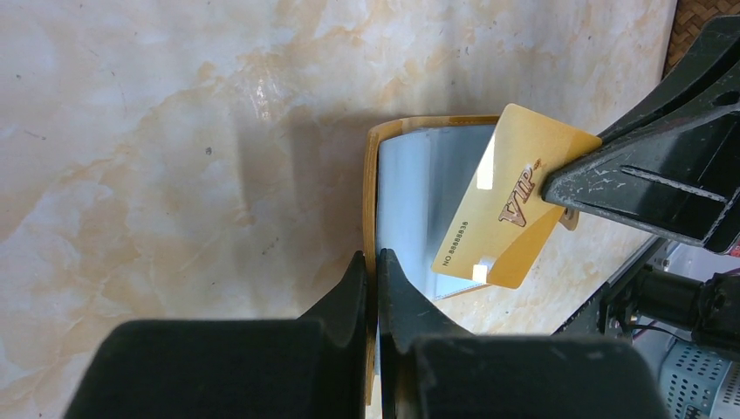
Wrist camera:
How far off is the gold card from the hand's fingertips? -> ~0.070 meters
